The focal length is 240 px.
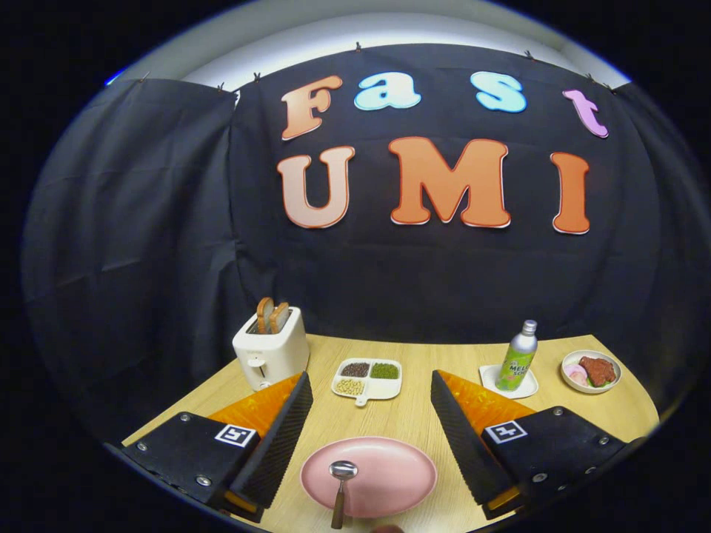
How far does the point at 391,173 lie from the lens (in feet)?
2.192

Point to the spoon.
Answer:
[341,488]

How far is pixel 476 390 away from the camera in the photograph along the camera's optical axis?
9.9cm

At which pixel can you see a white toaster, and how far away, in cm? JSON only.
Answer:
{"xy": [270, 349], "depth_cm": 41.9}

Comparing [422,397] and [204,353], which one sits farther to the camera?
[204,353]

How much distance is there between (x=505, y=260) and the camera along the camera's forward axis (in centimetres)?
62.5

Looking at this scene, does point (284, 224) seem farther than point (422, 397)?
Yes

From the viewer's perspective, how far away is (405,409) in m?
0.406

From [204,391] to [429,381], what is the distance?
55.9 centimetres

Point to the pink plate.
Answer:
(395,474)

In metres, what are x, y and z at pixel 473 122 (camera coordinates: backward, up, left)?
(-0.532, 0.497, -0.337)

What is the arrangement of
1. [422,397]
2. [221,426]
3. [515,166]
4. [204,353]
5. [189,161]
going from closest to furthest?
[221,426] → [422,397] → [515,166] → [189,161] → [204,353]

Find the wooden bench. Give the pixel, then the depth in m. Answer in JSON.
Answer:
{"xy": [410, 422], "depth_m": 0.365}

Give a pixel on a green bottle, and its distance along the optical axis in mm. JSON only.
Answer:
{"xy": [518, 357], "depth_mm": 368}

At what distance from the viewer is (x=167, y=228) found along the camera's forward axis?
2.180 feet

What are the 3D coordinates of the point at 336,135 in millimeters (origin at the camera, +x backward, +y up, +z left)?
(-682, 488, 68)

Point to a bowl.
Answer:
[591,371]

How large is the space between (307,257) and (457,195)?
55.5cm

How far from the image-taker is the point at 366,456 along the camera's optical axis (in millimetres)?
274

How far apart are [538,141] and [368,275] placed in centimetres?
75.8

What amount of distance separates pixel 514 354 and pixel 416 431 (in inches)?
10.19

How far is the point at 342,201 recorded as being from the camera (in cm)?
74.7

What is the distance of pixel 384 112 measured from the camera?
0.608 meters
